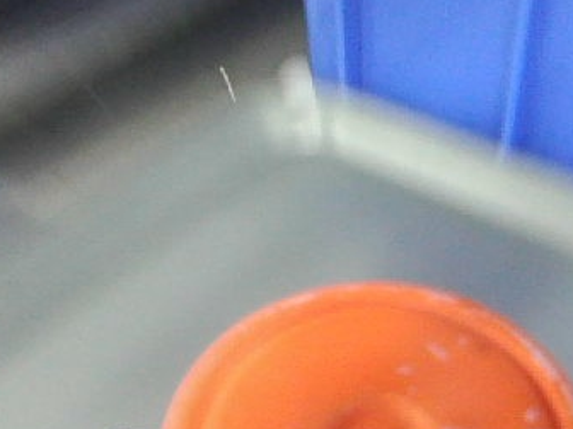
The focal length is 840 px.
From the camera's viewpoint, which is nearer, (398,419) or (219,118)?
(398,419)

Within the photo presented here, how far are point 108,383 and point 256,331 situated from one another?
15.4cm

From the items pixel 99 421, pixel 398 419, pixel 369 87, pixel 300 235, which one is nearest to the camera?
pixel 398 419

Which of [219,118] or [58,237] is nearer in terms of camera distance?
[58,237]

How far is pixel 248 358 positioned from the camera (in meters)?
0.089

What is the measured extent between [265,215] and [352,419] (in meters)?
0.209

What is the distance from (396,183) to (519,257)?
0.056m

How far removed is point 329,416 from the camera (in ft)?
0.274

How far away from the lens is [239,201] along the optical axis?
29.6 cm

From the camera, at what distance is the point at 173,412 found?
8.8cm

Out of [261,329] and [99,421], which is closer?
[261,329]

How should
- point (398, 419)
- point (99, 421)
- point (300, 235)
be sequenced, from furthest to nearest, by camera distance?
point (300, 235), point (99, 421), point (398, 419)

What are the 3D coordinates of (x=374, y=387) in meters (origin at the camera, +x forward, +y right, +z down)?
(0.086, 0.009, 0.018)

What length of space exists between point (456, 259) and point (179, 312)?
8.9 centimetres

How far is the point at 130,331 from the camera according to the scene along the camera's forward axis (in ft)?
0.824

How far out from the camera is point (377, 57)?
0.311 m

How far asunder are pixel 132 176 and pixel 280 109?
0.208ft

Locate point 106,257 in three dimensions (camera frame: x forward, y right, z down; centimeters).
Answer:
(27.5, -5.7, 1.4)

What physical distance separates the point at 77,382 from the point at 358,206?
11.1 centimetres

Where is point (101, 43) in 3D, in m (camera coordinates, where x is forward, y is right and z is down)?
(0.365, -0.076, -0.071)

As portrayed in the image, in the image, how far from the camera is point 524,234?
0.909 feet

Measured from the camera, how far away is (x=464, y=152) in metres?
0.298

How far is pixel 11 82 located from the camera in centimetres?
34.5
